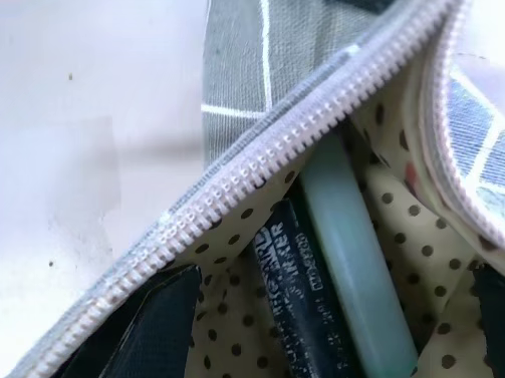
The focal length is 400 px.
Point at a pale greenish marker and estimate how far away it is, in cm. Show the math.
Pixel: (341, 223)
Opposite edges: (336, 292), (388, 274)
Size in pixels = √((388 − 336)² + (292 − 274)²) = 55 px
True size ≈ 1.6 cm
Distance = focal length × true size / size in pixels = 400 × 1.6 / 55 = 11.6 cm
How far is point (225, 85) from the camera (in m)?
0.128
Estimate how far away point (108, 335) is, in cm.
6.5
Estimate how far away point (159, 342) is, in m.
0.073
